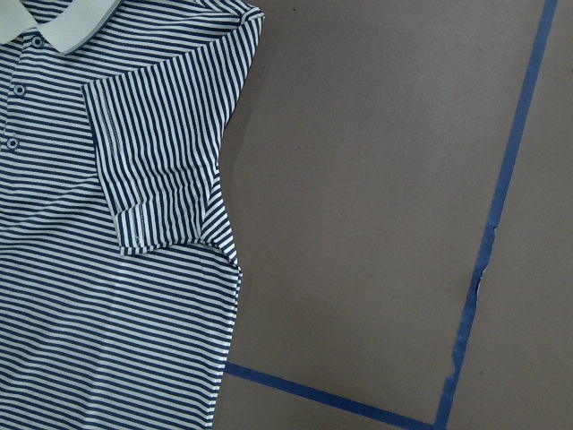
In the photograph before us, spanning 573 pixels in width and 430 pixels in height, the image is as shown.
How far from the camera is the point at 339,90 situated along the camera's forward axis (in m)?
0.368

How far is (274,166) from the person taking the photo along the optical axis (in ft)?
1.211

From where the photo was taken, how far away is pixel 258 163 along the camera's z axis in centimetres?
37.1

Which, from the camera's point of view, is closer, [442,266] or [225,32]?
[442,266]

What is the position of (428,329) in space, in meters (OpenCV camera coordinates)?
(0.118, 0.097, 0.347)

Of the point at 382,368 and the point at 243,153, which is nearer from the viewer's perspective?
the point at 382,368

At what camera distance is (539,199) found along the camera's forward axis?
34.7 centimetres

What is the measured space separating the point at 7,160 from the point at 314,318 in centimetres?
31.7

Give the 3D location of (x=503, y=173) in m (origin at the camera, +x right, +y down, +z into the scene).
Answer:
(0.183, -0.034, 0.351)

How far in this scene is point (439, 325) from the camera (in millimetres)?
346

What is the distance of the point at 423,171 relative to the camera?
0.357 metres

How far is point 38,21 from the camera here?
395mm

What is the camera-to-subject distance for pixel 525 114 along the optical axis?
1.157 feet

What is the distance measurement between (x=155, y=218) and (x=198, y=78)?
0.432 feet

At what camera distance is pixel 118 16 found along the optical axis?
387 mm

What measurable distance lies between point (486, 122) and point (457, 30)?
8.6 centimetres

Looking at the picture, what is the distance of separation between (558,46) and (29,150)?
1.580 feet

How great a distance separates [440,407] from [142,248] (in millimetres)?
285

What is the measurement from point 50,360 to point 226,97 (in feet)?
0.917

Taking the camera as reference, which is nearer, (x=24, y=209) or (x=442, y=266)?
(x=442, y=266)

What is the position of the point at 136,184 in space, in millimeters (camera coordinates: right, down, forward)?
(-136, -27, 373)
